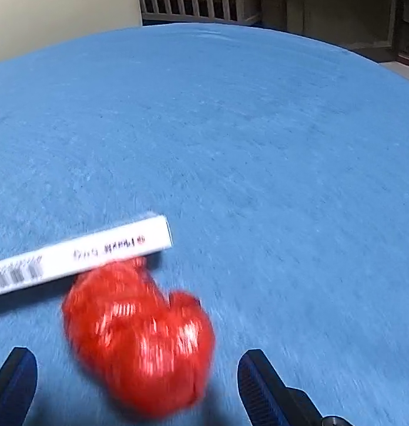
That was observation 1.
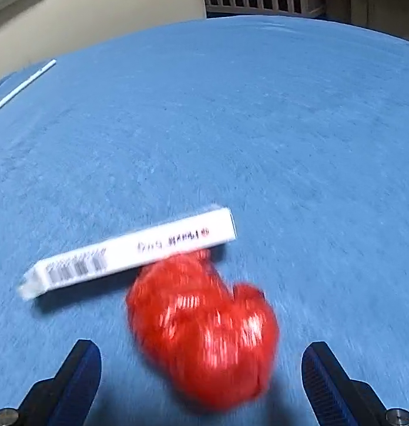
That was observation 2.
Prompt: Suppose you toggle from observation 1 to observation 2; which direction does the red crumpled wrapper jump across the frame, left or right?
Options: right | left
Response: right

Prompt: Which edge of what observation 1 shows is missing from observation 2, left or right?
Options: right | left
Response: right

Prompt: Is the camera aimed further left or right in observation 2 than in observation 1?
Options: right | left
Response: left

